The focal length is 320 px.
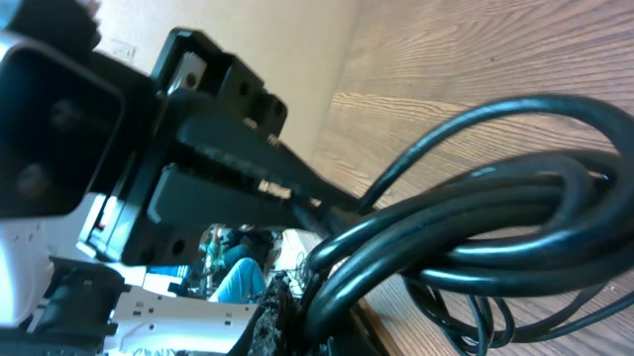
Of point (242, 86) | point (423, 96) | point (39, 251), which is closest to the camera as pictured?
point (242, 86)

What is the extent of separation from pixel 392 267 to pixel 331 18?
969mm

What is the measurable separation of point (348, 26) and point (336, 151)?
1.300 feet

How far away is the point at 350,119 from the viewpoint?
78.8cm

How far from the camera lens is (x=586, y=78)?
0.304 m

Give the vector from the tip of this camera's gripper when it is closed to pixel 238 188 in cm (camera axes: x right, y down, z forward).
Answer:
(-2.7, -3.0, 2.1)

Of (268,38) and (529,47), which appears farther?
(268,38)

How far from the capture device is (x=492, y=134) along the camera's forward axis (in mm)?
386

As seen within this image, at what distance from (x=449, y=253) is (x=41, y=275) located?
382 mm

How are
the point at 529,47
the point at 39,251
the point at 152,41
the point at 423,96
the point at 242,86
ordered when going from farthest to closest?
the point at 152,41
the point at 423,96
the point at 529,47
the point at 39,251
the point at 242,86

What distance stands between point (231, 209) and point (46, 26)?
6.9 cm

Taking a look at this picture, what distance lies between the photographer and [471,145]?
1.360ft

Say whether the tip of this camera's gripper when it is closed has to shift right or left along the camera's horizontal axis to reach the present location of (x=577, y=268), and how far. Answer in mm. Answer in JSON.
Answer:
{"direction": "right", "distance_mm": 52}

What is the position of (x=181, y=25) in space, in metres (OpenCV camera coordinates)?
(-0.345, -0.393, 0.830)

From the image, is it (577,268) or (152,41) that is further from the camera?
(152,41)

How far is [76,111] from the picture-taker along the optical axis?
0.084m

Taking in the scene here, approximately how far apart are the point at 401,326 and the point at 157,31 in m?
0.872

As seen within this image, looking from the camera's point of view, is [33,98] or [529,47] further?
[529,47]

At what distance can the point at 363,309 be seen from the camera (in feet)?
1.770

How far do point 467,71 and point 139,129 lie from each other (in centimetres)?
45.8

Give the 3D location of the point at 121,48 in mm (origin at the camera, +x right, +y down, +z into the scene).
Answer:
(-492, -325, 812)

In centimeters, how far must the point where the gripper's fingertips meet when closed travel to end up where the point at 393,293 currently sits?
42.5

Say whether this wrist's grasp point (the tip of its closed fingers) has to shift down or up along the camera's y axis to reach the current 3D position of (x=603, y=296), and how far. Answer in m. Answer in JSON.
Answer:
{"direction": "down", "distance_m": 0.060}

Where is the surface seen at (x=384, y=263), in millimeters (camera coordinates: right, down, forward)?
(15, 19, 70)

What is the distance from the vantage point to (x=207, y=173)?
0.120 m

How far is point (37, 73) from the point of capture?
7.0 centimetres

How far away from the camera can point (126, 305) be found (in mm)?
367
